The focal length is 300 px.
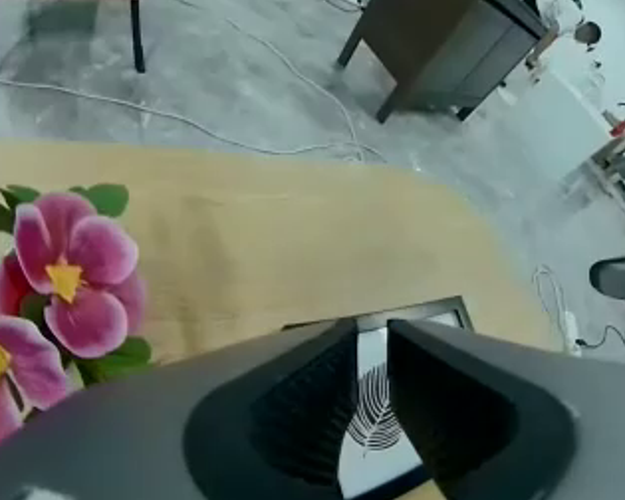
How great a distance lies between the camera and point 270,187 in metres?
0.32

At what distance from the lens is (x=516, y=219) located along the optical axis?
1.35m

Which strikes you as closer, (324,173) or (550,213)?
(324,173)

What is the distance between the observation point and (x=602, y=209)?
2.18 meters

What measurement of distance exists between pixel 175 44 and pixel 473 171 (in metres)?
1.50

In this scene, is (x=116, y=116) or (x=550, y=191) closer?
(x=116, y=116)

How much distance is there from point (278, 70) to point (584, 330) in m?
1.96

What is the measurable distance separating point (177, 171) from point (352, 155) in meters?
0.87

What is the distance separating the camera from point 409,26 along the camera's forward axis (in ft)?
3.01

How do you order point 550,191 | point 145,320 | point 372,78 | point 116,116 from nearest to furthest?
point 145,320 → point 116,116 → point 372,78 → point 550,191

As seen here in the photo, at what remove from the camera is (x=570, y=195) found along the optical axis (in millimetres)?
1906

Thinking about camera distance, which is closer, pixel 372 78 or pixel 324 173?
pixel 324 173

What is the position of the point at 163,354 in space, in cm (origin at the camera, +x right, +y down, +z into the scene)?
(-11.1, 7.9, 22.3)

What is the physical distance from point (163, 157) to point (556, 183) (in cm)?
267.2

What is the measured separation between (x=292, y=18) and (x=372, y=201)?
1.60 meters

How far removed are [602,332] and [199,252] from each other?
2.03 meters

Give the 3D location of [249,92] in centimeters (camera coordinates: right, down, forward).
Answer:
(-25.3, -56.2, 100.6)

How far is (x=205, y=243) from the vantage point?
0.878ft

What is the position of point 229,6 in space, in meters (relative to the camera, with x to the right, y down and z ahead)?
(-0.485, -1.182, 1.209)

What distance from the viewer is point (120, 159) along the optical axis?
0.865ft

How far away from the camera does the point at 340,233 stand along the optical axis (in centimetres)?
32.5

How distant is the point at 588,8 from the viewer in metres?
2.52

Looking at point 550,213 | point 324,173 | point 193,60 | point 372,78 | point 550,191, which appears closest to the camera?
point 324,173
